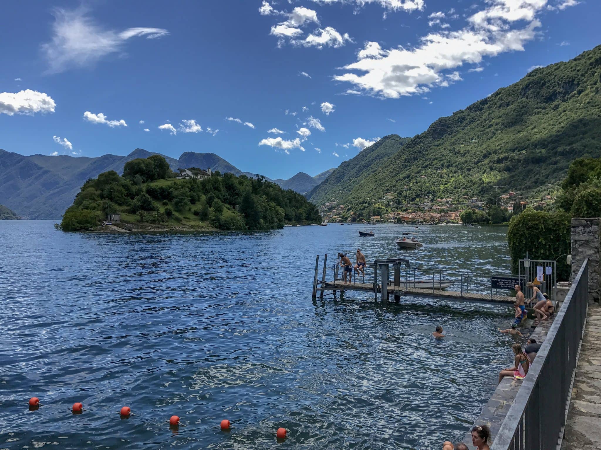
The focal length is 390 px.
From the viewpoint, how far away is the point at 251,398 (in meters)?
12.4

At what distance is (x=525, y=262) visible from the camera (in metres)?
21.9

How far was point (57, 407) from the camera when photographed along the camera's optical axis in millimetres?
11875

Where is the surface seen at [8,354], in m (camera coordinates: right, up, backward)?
(-12.52, -5.55, -16.73)

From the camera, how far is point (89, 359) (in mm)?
16109

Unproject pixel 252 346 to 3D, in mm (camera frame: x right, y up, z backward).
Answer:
(-2191, -5568, -17828)

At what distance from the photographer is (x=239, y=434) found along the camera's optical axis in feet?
33.8

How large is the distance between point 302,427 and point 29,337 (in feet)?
52.5

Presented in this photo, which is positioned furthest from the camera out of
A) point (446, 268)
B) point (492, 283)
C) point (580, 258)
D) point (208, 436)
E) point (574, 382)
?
point (446, 268)

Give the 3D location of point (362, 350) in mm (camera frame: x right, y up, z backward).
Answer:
(2765, -5576, -17312)

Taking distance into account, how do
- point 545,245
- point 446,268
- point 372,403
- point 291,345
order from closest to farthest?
point 372,403, point 291,345, point 545,245, point 446,268

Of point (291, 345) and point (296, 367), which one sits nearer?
point (296, 367)

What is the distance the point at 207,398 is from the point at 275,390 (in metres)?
2.22

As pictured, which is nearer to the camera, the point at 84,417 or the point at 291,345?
the point at 84,417

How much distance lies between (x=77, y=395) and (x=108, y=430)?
2902mm

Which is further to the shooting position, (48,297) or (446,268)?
(446,268)

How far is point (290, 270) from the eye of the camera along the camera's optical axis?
46094mm

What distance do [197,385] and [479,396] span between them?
932 cm

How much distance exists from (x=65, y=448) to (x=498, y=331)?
19.2 metres

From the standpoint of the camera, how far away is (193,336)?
19.5 meters

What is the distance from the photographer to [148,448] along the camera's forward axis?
961 cm

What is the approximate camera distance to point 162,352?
17047mm

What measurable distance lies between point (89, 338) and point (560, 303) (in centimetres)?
2198
